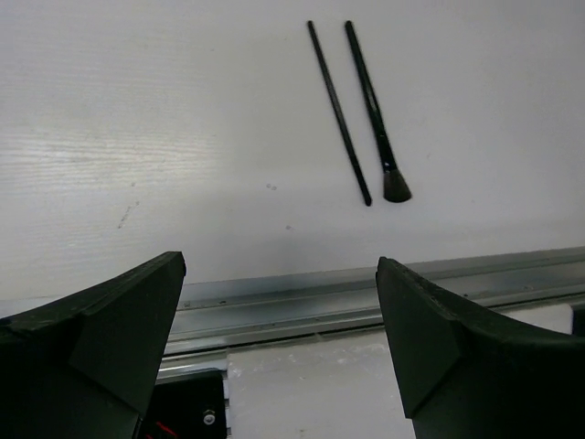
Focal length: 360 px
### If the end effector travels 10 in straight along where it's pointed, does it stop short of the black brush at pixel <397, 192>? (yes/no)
No

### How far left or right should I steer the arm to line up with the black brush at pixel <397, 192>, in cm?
For the black brush at pixel <397, 192>: 10.7 cm to the right.

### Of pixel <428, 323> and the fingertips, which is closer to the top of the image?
The fingertips are nearer the top of the image than pixel <428, 323>.

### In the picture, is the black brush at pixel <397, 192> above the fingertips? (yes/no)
Yes.

